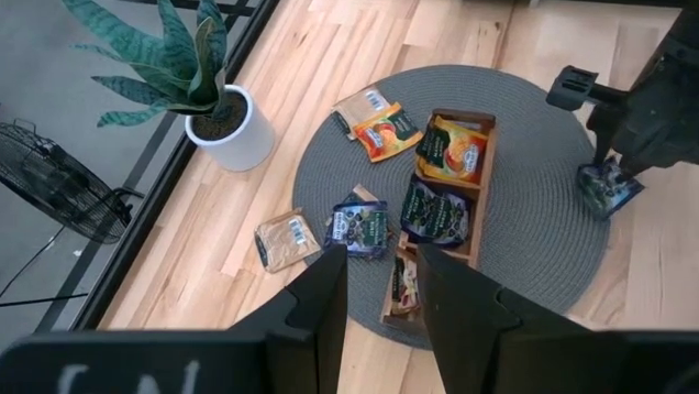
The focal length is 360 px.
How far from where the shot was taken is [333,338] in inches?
3.12

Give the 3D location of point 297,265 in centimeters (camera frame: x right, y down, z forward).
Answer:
(-6.4, 8.4, 43.6)

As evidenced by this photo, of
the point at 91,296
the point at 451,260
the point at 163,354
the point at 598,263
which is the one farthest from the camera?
the point at 91,296

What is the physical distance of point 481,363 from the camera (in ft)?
0.213

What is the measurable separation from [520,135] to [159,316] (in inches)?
19.90

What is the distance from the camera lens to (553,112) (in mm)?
442

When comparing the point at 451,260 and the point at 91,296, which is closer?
the point at 451,260

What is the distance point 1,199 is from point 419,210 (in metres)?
2.269

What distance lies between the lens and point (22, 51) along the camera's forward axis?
88.12 inches

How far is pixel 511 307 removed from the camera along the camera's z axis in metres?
0.066

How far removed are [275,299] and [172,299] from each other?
451mm

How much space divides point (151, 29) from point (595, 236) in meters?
2.442

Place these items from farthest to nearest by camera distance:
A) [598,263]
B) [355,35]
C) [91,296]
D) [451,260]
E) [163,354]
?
[355,35] > [91,296] > [598,263] > [451,260] > [163,354]

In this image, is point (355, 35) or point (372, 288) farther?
point (355, 35)

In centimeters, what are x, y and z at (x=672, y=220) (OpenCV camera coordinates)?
(34.0, 2.5, 37.0)

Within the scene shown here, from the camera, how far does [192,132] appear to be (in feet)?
1.501

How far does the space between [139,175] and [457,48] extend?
162.9cm

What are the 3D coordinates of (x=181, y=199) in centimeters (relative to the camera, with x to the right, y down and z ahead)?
(-24.0, 0.4, 50.9)

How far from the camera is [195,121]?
1.526ft

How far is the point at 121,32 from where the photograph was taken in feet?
1.212

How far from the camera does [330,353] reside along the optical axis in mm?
75

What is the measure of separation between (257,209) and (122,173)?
155.5cm
